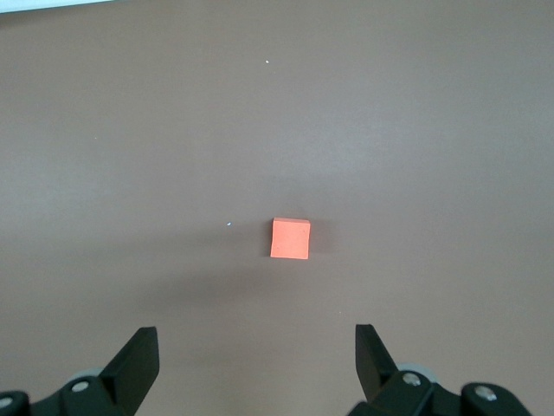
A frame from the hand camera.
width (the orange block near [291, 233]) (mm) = 59
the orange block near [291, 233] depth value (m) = 0.558
